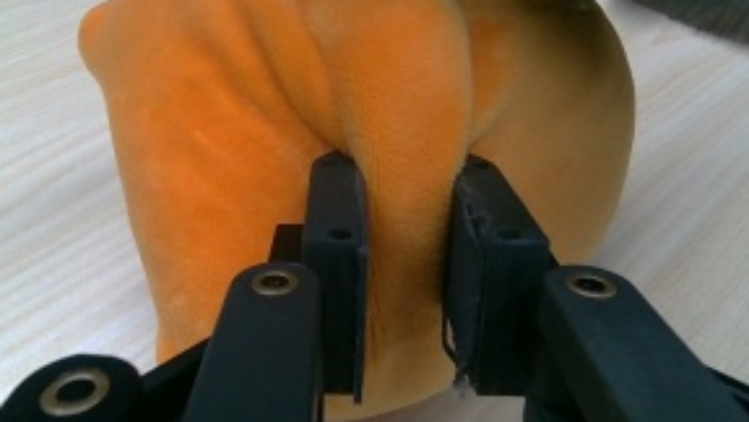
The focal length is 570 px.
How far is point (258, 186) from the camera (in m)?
0.106
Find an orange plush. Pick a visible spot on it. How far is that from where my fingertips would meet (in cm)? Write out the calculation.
Where the fingertips would meet: pixel (399, 207), depth ≈ 11.4 cm
Orange plush: pixel (344, 24), depth ≈ 11.0 cm
Forward = object depth - fingertip depth = 11.0 - 11.4 = -0.4 cm
Right of the fingertips ≈ -1.1 cm
Down from the fingertips ≈ -3.6 cm
Distance = sqrt(forward^2 + right^2 + down^2) = sqrt((-0.4)^2 + (-1.1)^2 + (-3.6)^2) = 3.8 cm
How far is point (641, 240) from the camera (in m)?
0.201
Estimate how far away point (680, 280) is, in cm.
19.0
